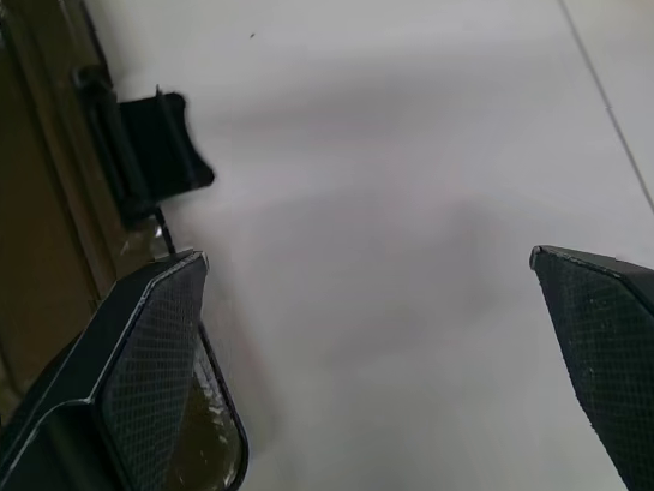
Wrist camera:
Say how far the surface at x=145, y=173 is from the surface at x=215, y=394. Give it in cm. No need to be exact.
7 cm

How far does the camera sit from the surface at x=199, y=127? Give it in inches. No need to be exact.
6 in

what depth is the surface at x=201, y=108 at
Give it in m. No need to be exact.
0.14 m

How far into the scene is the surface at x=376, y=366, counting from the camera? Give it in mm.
138 mm

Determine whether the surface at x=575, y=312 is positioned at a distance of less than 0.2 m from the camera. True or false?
true

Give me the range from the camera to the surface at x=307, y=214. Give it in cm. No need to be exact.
14 cm

